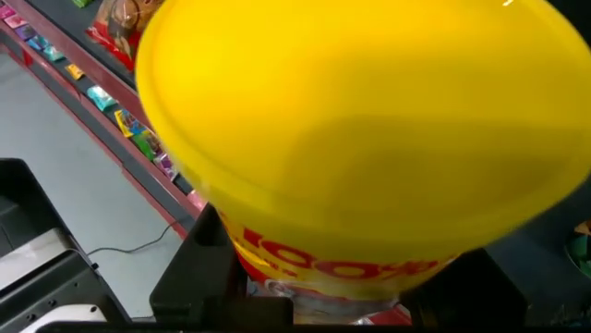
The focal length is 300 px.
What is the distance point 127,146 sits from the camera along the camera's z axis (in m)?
0.955

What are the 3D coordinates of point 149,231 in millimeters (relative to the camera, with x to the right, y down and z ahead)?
(-593, 259, 1249)

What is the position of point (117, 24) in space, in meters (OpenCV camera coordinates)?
(-0.274, -0.223, 0.471)

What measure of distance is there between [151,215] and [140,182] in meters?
0.152

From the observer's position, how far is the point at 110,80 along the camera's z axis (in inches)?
19.00

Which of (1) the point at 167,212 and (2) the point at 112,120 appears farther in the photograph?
(1) the point at 167,212

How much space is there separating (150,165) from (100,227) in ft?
1.918

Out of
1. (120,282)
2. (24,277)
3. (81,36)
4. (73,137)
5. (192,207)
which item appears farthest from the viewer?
(73,137)

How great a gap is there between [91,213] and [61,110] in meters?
0.666

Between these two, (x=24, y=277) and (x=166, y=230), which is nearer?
(x=24, y=277)

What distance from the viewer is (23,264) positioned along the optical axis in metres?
0.425

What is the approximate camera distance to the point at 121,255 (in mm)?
1217

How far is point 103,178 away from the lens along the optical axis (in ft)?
4.524

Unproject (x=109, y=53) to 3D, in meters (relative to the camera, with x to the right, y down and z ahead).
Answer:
(-0.309, -0.193, 0.509)

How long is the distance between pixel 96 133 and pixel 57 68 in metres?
0.342

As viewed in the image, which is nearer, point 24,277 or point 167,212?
point 24,277

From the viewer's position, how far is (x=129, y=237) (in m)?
1.243

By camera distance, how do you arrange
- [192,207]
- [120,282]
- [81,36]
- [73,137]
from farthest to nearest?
1. [73,137]
2. [120,282]
3. [192,207]
4. [81,36]

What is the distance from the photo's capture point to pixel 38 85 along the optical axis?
5.485 feet

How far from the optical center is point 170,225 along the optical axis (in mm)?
1217

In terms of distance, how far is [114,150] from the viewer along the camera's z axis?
1389 mm

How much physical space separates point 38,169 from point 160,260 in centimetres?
78.5
